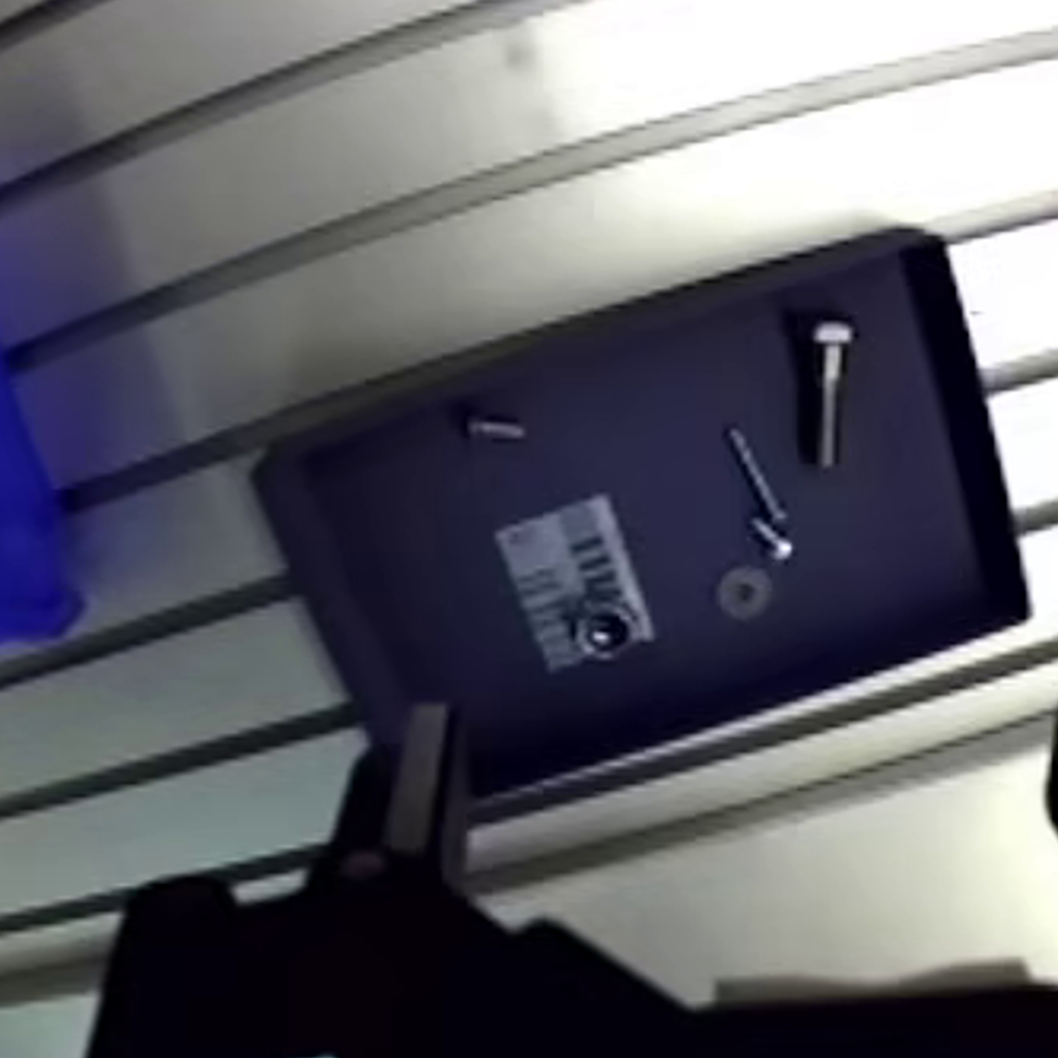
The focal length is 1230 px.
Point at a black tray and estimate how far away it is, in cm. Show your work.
Position in the image: (398, 497)
Edge pixels: (323, 631), (986, 410)
Apparent size = √((986 - 323)² + (631 - 410)²) = 699 px
True size ≈ 21.0 cm
Distance = focal length × true size / apparent size = 1230 × 21.0 / 699 = 37.0 cm
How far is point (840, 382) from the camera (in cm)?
34.8
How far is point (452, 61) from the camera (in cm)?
32.9
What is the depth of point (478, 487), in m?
0.371
